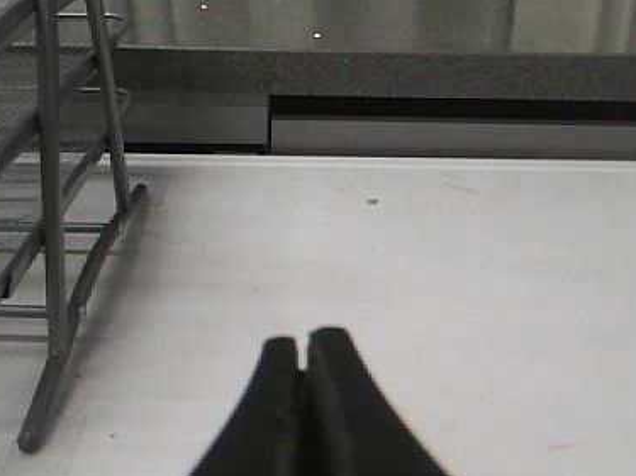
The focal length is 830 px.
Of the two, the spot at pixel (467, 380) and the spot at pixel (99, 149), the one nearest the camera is the spot at pixel (467, 380).
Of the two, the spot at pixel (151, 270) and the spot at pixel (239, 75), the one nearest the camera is the spot at pixel (151, 270).
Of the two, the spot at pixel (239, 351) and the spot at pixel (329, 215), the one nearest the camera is the spot at pixel (239, 351).
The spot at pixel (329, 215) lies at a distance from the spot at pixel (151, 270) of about 142 mm.
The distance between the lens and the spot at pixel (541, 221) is 610 mm.
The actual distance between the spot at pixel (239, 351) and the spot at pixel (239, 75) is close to 284 mm.
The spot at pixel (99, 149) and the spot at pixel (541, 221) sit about 316 mm from each other.
